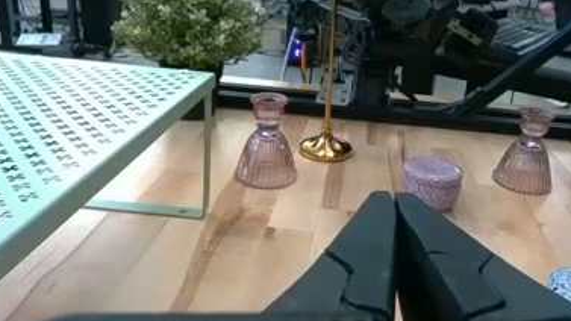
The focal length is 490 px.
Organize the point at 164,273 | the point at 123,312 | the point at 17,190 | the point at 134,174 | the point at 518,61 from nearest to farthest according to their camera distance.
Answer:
the point at 17,190 → the point at 123,312 → the point at 164,273 → the point at 134,174 → the point at 518,61

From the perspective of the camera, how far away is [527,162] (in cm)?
51.7

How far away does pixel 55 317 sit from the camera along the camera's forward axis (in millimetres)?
341

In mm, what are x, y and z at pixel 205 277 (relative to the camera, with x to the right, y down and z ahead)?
(-58, 87, 383)

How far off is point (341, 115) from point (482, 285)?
0.640 meters

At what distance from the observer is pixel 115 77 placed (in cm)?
38.7

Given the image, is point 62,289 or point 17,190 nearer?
point 17,190

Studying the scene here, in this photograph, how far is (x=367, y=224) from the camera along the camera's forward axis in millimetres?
86

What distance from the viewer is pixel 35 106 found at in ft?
1.045

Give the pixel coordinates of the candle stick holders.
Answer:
(332, 55)

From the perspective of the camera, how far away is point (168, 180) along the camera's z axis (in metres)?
0.511

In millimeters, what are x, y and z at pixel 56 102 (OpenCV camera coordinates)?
(-144, -38, 329)

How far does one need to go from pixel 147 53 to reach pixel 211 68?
82 millimetres

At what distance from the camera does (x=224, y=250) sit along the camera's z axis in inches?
16.32

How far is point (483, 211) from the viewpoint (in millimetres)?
482

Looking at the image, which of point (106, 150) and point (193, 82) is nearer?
point (106, 150)

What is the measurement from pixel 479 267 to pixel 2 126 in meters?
0.287

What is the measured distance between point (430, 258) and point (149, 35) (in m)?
0.623
